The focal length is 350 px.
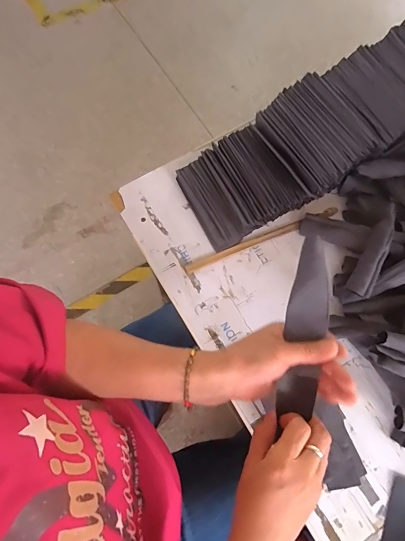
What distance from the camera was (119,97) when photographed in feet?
5.60

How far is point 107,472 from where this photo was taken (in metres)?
0.31

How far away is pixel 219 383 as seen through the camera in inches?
14.34

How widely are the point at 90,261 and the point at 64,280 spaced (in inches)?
5.44

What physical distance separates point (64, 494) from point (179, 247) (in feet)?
1.25

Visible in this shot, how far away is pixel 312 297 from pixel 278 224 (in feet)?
0.75

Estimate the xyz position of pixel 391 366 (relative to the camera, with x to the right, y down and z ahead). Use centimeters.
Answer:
(24.7, 12.5, 45.8)

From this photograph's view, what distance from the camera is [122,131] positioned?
169.9cm

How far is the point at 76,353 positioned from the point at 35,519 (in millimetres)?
173

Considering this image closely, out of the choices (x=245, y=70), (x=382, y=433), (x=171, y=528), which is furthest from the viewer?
(x=245, y=70)

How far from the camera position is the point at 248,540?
30.7 centimetres

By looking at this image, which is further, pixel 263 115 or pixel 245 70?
pixel 245 70

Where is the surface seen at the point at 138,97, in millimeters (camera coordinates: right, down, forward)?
(-305, -832, 1691)

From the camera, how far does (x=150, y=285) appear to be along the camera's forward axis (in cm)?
134.6

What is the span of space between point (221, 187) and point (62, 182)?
1.16 m

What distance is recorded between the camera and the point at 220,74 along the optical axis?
1.59m

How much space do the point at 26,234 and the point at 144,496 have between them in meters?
1.25

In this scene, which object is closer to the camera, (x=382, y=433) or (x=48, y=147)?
(x=382, y=433)

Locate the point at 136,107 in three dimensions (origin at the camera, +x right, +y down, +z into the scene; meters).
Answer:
(-0.321, -0.788, 1.699)

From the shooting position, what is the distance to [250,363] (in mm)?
354

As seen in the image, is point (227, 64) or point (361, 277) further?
point (227, 64)

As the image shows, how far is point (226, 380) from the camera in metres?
0.36

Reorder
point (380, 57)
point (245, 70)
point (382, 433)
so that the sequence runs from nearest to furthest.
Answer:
point (382, 433), point (380, 57), point (245, 70)
